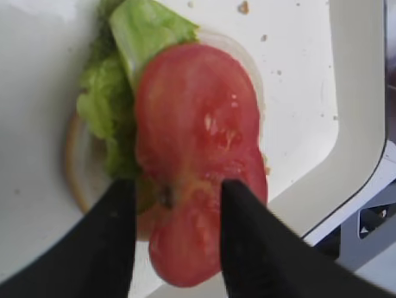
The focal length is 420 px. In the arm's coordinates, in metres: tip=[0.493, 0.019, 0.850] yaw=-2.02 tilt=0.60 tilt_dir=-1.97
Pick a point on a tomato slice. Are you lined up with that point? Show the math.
Tomato slice: pixel (197, 143)
Where the gripper would land if it went straight down: (150, 187)
Offset right in the picture ≈ 0.012 m
Offset up in the picture ≈ 0.015 m
Picture right, in the arm's axes = (cos(yaw), sin(yaw)) = (cos(-2.02), sin(-2.02)) = (-0.434, -0.901)
Picture up, in the arm's axes = (-sin(yaw), cos(yaw)) = (0.901, -0.434)
Move = offset right × picture right + offset up × picture up = 0.012 × (-0.434, -0.901) + 0.015 × (0.901, -0.434) = (0.008, -0.017) m
Target = tip + move = (0.493, 0.019) + (0.008, -0.017) = (0.501, 0.002) m
Distance to move = √(0.008² + (-0.017)²) = 0.019 m
Lined up (within 0.02 m)? 0.019 < 0.02, so yes
